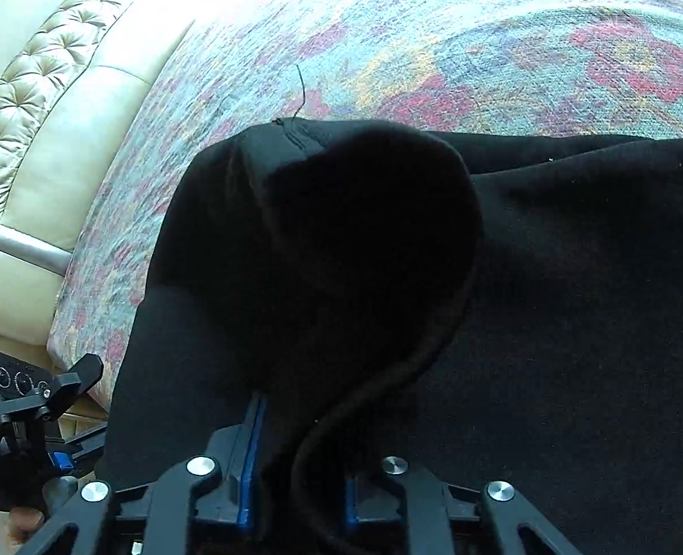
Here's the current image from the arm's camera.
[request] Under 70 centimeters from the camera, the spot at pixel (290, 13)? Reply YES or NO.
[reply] YES
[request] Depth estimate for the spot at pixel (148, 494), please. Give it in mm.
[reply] Roughly 62 millimeters
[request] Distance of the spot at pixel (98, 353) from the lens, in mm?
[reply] Roughly 441 millimeters
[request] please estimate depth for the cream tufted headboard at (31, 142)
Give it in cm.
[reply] Roughly 68.0 centimeters
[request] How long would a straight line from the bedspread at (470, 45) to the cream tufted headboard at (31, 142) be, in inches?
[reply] Roughly 45.1 inches
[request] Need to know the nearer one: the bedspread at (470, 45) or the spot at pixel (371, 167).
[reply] The spot at pixel (371, 167)
